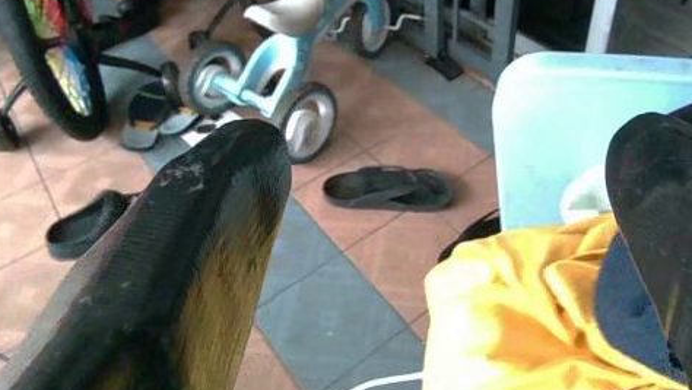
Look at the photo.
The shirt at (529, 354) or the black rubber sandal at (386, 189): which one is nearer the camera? the shirt
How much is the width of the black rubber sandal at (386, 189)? 7.9cm
